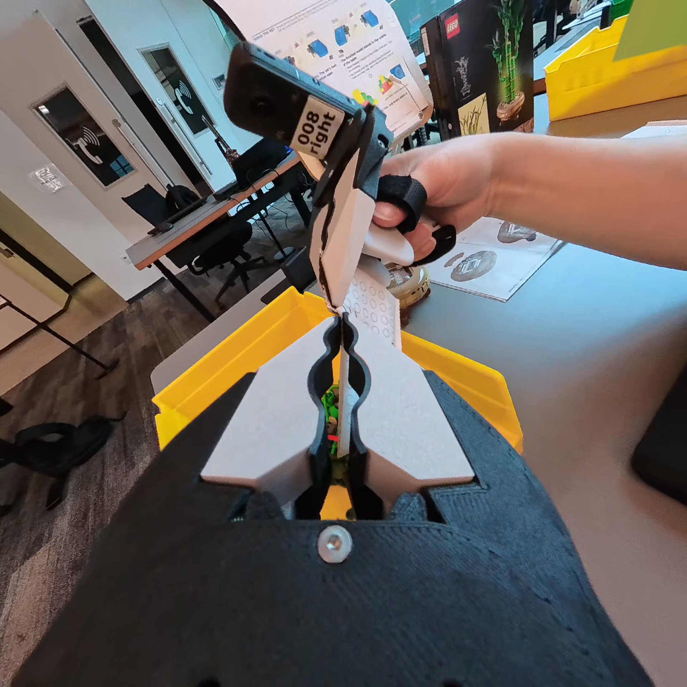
The camera is separated from point (x=102, y=86) by 314 centimeters.
The distance from point (x=337, y=38) to point (x=140, y=407) is 221 centimeters.
Along the depth axis, point (x=337, y=38) lies beyond point (x=222, y=367) by 16 centimeters.
The camera depth at point (x=612, y=306) is 29 centimeters.
Relative to the camera, point (x=140, y=407) is deeper than point (x=376, y=464) by 188 centimeters.
